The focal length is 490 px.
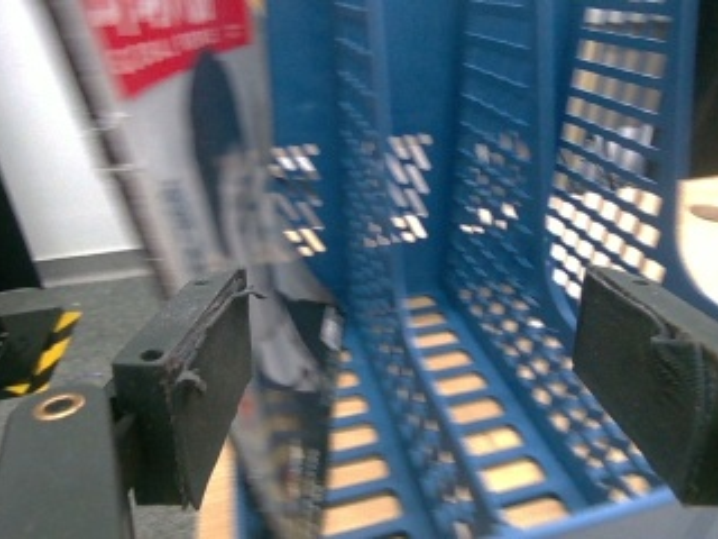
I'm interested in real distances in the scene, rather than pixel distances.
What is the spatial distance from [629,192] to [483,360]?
14.5cm

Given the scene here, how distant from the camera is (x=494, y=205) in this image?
306 millimetres

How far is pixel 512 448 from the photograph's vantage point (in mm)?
285

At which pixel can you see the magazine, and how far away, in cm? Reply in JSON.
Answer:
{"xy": [189, 144], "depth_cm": 17.4}

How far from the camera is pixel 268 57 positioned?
0.296 metres

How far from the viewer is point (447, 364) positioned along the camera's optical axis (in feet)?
1.139

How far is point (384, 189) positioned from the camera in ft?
0.799

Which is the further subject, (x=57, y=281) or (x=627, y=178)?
(x=57, y=281)

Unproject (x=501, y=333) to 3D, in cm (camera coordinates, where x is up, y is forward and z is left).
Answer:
(-4.3, 32.2, -9.5)

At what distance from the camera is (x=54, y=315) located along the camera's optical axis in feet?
4.549

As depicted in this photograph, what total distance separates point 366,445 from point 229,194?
170 millimetres

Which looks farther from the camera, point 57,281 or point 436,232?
point 57,281

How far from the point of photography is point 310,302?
342 mm

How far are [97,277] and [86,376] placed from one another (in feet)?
1.559

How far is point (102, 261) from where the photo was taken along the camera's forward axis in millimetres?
1553

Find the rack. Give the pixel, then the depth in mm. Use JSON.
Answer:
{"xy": [514, 169], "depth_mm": 275}

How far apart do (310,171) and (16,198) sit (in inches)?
56.96

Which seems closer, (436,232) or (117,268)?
(436,232)

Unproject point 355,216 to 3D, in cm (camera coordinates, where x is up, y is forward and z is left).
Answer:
(3.5, 32.0, 0.2)
